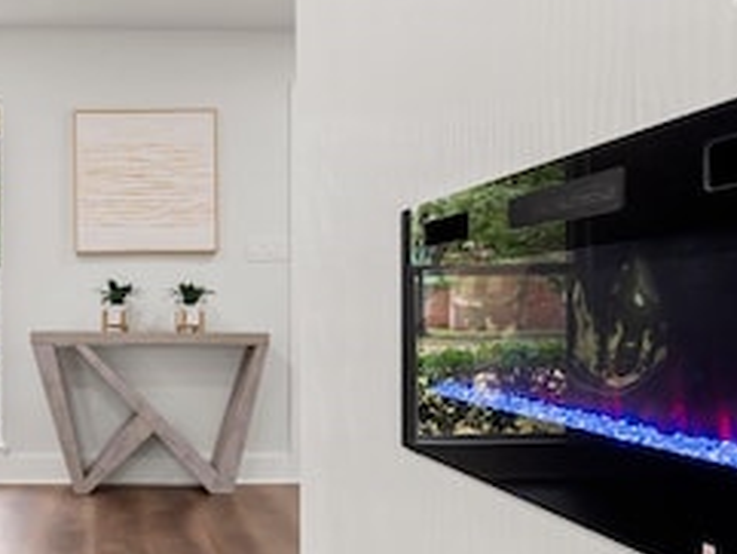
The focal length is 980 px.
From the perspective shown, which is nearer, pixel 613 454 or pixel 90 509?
pixel 613 454

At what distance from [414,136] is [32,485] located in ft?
12.5

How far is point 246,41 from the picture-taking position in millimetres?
5495

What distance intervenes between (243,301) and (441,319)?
145 inches

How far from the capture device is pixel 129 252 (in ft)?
17.2

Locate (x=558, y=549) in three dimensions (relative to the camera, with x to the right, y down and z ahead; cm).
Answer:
(24, 37, 141)

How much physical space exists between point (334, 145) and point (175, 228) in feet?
9.42

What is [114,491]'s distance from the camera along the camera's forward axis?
499cm

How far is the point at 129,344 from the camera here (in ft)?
16.3

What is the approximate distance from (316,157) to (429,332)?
1058 millimetres

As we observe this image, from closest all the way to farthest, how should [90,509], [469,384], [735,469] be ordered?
[735,469] → [469,384] → [90,509]

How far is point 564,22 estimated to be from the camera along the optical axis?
1.43m

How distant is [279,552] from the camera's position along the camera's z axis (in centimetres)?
386

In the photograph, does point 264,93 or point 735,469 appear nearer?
point 735,469

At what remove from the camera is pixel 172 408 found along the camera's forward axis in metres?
5.27

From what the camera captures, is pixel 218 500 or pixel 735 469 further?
pixel 218 500

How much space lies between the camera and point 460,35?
1.77m

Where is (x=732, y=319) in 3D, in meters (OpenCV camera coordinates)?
(0.34, 0.04, 1.07)

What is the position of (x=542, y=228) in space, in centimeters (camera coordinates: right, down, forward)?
(22, -7, 144)

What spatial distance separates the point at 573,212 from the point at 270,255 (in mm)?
4181

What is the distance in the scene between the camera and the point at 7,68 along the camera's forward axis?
202 inches

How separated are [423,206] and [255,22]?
372cm

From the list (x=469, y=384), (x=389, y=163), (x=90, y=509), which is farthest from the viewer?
(x=90, y=509)
